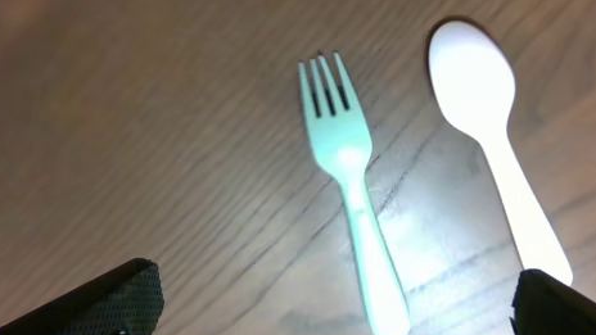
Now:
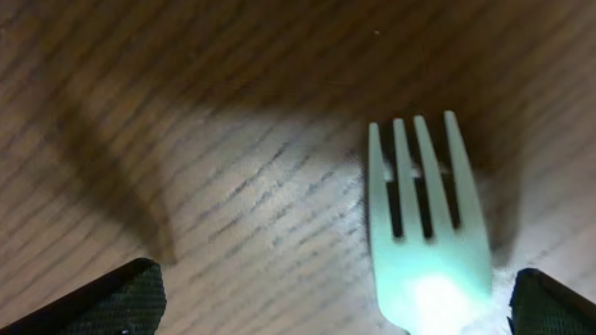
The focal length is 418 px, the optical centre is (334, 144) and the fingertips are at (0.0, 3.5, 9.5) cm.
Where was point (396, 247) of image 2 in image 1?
[318, 122]
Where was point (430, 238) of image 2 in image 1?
[334, 114]
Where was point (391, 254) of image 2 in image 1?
[316, 126]
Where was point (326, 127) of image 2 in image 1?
[278, 68]
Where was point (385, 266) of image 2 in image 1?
[314, 134]
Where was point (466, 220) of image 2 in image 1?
[351, 105]
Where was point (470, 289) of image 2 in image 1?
[362, 142]
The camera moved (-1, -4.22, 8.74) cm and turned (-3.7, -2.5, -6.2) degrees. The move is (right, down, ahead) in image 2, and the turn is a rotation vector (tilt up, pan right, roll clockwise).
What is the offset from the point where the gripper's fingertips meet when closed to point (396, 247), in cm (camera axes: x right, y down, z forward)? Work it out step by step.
In image 1: (318, 122)
Lens distortion: small
Corrected for the turn = (318, 122) rotated by (3.7, 2.5, 6.2) degrees = (340, 94)
Parallax in y = 94 - 247 = -153 px
Pixels from centre = 94 - 144 = -50 px
Depth = (focal length × move down - pixels from centre × move ahead) / parallax = (418 × (-4.22) - (-50) × 8.74) / (-153) = (-1763.96 - (-437)) / (-153) = -1326.96 / (-153) = 8.7 cm
Right of the camera = (x - centre x) × depth / focal length = (396 - 334) × 8.7 / 418 = 1.3 cm
Down from the camera = (y - centre y) × depth / focal length = (247 - 144) × 8.7 / 418 = 2.1 cm
From the fingertips = (right, down, depth) - fingertips = (1.3, 2.1, 8.7) - (0.0, 3.5, 9.5) = (1.3, -1.4, -0.8) cm
Would closing now pinch that exact spot? maybe
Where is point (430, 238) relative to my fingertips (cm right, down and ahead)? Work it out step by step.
In image 1: (334, 114)
Lens distortion: small
Corrected for the turn = (334, 114) rotated by (3.7, 2.5, 6.2) degrees = (357, 88)
Parallax in y = 88 - 238 = -150 px
Pixels from centre = 88 - 144 = -56 px
Depth = (focal length × move down - pixels from centre × move ahead) / parallax = (418 × (-4.22) - (-56) × 8.74) / (-150) = (-1763.96 - (-489.44)) / (-150) = -1274.52 / (-150) = 8.5 cm
Right of the camera = (x - centre x) × depth / focal length = (430 - 334) × 8.5 / 418 = 2.0 cm
Down from the camera = (y - centre y) × depth / focal length = (238 - 144) × 8.5 / 418 = 1.9 cm
From the fingertips = (right, down, depth) - fingertips = (2.0, 1.9, 8.5) - (0.0, 3.5, 9.5) = (2.0, -1.6, -1.0) cm
Would closing now pinch that exact spot? no
